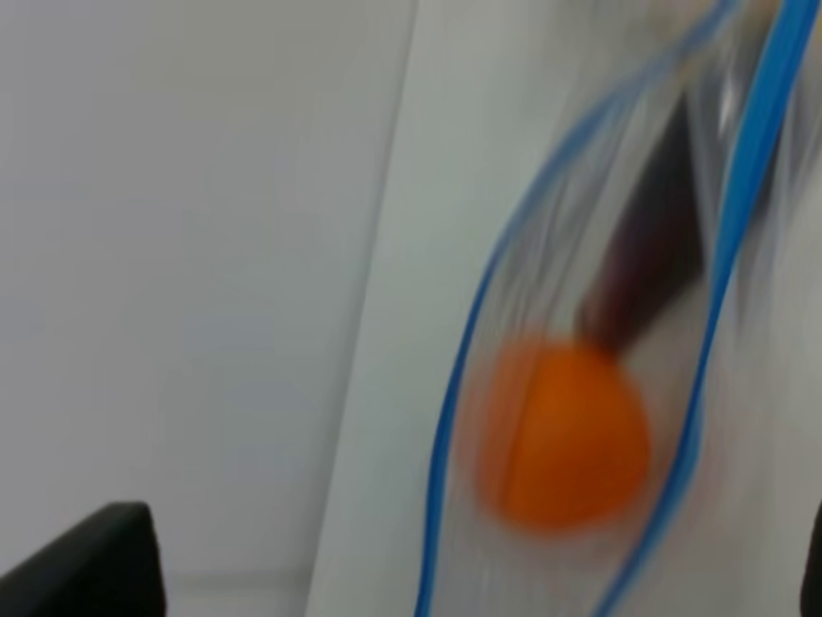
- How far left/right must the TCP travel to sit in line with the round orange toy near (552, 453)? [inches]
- right 1.5 inches
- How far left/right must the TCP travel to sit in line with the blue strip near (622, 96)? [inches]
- right 2.6 inches
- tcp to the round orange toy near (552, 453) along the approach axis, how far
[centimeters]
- 23.9 centimeters
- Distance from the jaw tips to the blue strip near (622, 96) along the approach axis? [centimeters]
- 28.9 centimeters
